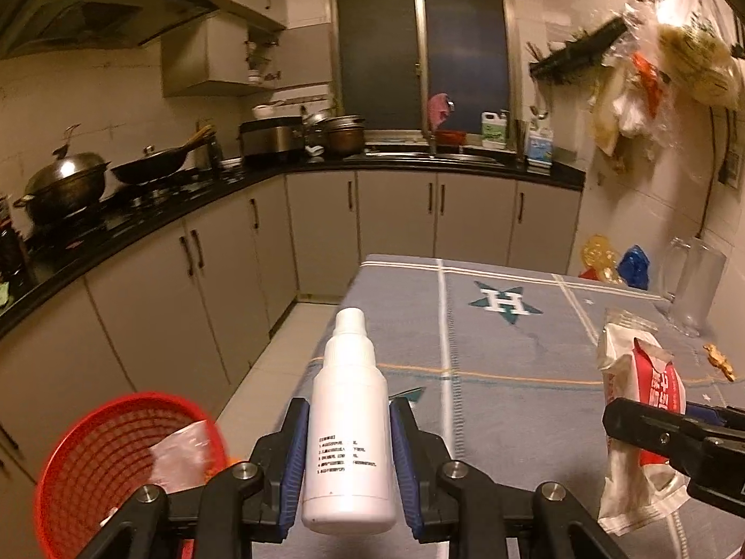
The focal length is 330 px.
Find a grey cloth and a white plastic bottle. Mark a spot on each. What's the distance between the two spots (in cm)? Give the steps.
Grey cloth: at (513, 352), depth ≈ 32.6 cm
White plastic bottle: at (348, 437), depth ≈ 9.6 cm
Gap in the image plane ≈ 17.9 cm
Depth gap = 32.6 − 9.6 = 23.0 cm
Straight-line distance = √(gap in the image plane² + depth gap²) = √(17.9² + 23.0²) = 29.1 cm
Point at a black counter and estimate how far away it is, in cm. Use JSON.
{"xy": [139, 208], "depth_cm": 82.2}
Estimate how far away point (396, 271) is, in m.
0.491
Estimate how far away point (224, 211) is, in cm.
106.1
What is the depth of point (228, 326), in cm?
117.9
